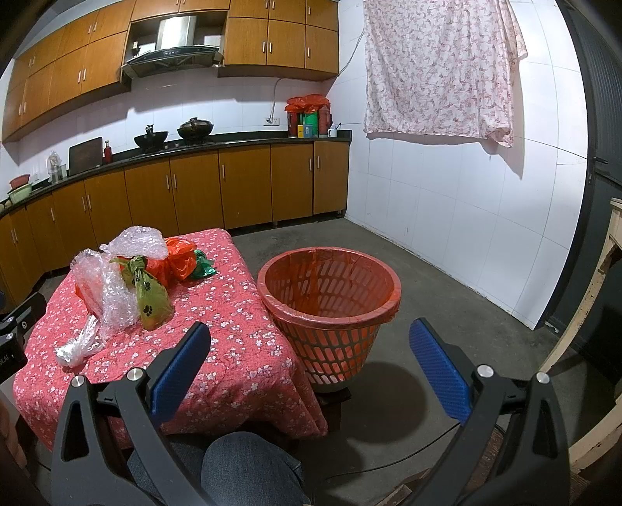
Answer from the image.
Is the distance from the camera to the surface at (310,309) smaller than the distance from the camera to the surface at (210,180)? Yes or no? Yes
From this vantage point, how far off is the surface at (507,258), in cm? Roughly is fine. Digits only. 95
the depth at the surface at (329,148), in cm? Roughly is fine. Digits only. 194
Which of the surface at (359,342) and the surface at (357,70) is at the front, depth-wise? surface at (359,342)
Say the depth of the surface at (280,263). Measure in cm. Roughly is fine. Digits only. 53
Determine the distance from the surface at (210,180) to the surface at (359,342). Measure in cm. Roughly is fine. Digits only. 165
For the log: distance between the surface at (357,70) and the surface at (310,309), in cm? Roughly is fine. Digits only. 204
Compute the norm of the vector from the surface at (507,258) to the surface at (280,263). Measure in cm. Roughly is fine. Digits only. 118
